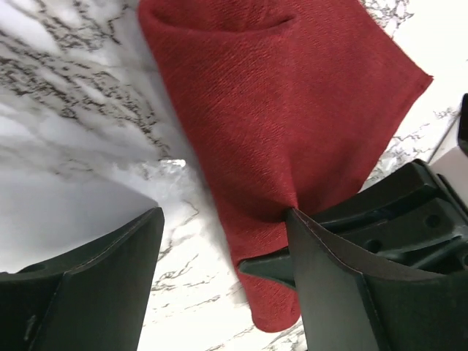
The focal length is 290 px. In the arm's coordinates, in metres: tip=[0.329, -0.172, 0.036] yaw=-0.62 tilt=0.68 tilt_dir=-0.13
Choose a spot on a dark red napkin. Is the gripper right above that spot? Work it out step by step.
Dark red napkin: pixel (276, 148)
Where the gripper would land: (210, 202)
Offset right in the picture ~ 0.029 m
Offset up in the picture ~ 0.033 m
Picture right, in the arm's axes = (cos(yaw), sin(yaw)) = (cos(-0.62), sin(-0.62)) = (0.814, -0.581)
Picture up, in the arm's axes = (-sin(yaw), cos(yaw)) = (0.581, 0.814)
Move = offset right * picture right + offset up * picture up = 0.029 * (0.814, -0.581) + 0.033 * (0.581, 0.814) = (0.043, 0.010) m
New position = tip + move = (0.329, -0.172) + (0.043, 0.010) = (0.372, -0.162) m
Distance to move = sqrt(0.043**2 + 0.010**2) = 0.044 m
Lined up (within 0.02 m)? 0.044 >= 0.02, so no
